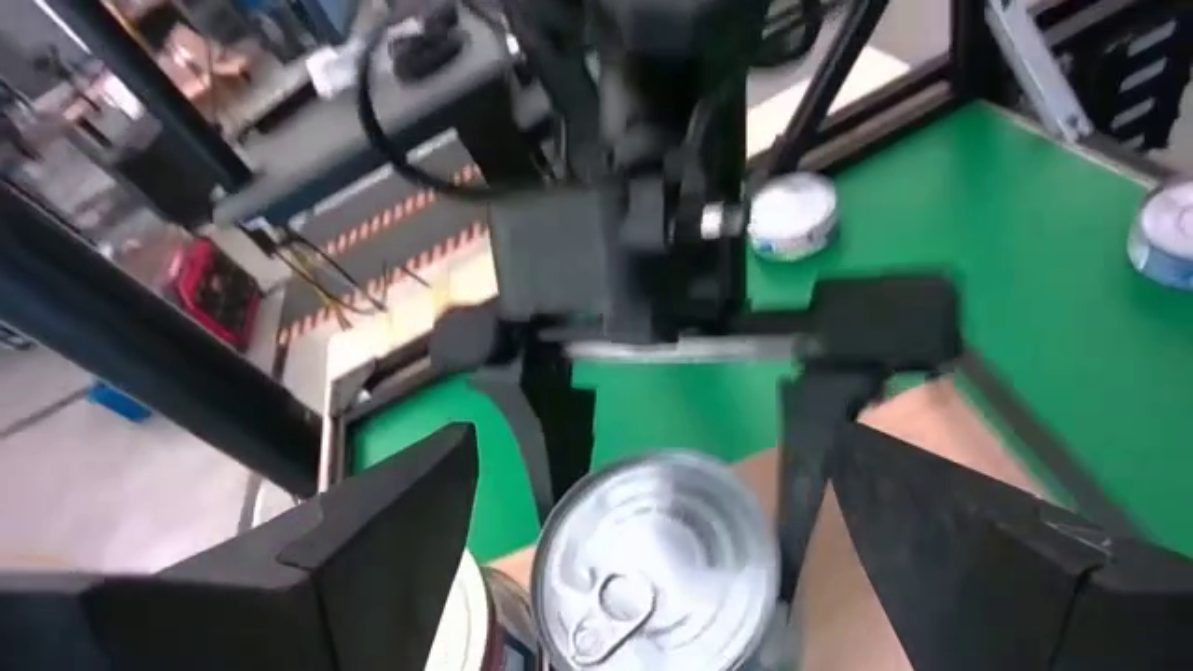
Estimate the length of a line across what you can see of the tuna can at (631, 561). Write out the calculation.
Physical size ~ 8.3 cm
Endpoints: (535, 561), (778, 561)
Size in the image = 778 - 535 = 243 px
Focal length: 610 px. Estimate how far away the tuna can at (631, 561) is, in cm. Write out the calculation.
Depth = focal length * physical size / size in the image = 610 * 8.3 / 243 = 20.8 cm
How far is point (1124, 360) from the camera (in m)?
0.380
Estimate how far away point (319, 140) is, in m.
0.804
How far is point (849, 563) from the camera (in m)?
0.235
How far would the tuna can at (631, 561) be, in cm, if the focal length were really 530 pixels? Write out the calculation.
Depth = focal length * physical size / size in the image = 530 * 8.3 / 243 = 18.1 cm
